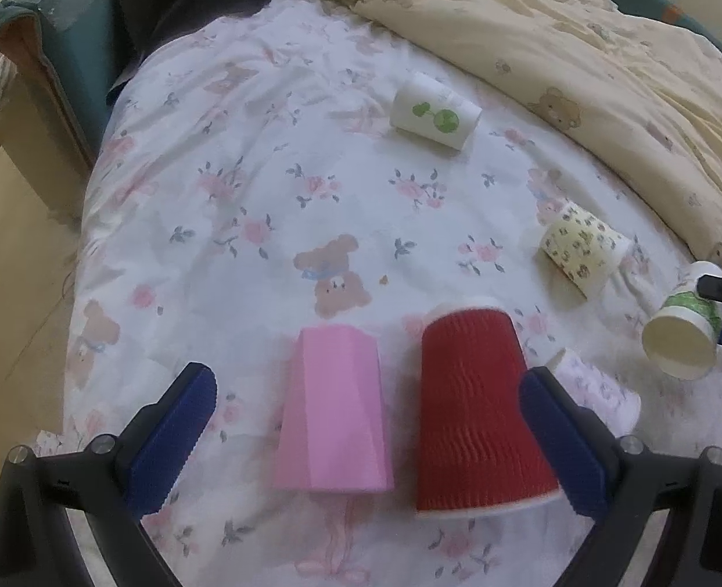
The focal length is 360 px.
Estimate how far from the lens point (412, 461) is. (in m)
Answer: 0.215
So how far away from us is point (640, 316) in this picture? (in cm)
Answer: 27.6
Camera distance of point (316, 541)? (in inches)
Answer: 7.3
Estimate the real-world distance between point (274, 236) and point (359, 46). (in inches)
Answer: 13.2
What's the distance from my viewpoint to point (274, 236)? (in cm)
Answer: 27.3
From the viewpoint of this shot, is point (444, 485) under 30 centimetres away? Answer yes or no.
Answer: yes
